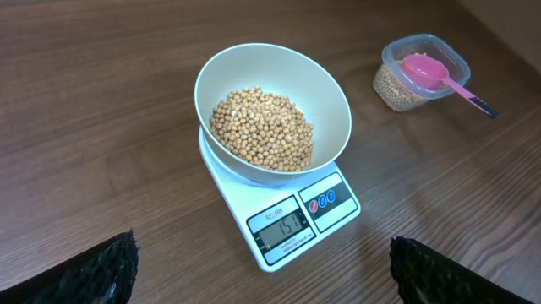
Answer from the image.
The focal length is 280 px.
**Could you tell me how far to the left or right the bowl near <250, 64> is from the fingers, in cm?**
Left: 2.4 cm

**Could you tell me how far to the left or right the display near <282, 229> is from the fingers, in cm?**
Right: 1.4 cm

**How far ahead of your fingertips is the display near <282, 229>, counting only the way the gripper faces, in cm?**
~16.8 cm

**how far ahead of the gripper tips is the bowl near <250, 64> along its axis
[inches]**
~10.7 in

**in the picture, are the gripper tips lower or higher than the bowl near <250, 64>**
Lower

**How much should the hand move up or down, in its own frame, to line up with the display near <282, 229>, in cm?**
Down: 14.1 cm

